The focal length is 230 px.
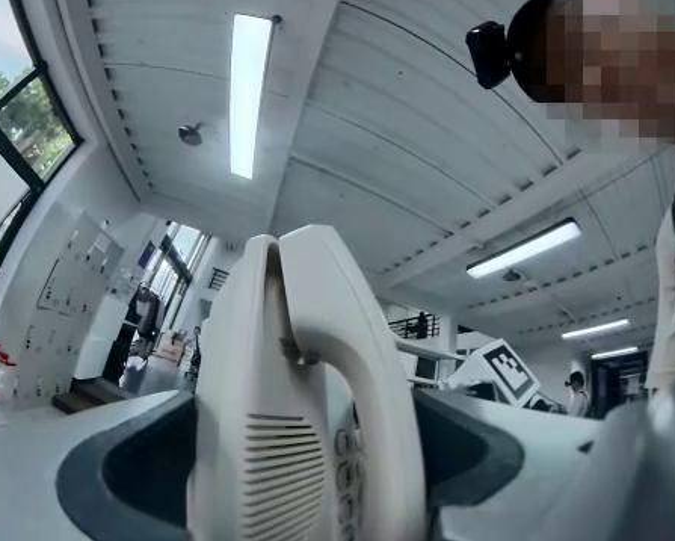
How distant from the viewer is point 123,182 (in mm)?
2116

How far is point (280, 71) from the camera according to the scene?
4.205 ft

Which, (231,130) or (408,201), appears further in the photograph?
(408,201)

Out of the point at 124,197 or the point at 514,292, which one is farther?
the point at 514,292

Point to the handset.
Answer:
[382, 494]

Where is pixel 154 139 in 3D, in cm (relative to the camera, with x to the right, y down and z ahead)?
(-196.1, -150.1, 186.3)

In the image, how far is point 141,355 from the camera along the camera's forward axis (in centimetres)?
341.8

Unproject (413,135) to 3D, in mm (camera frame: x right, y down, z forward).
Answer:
(601, -1035, 1622)

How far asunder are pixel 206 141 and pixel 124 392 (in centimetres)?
310.8

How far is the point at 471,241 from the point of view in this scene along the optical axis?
232.4 centimetres

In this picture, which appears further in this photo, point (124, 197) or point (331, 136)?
point (124, 197)

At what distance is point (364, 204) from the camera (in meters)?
2.451

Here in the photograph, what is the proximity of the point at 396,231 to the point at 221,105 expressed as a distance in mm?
2257

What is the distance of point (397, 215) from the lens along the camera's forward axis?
249.0 cm

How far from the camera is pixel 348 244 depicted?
323.4 centimetres

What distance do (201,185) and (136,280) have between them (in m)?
2.254

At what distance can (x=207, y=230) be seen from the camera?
2937 mm

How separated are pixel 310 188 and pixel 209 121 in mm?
1200
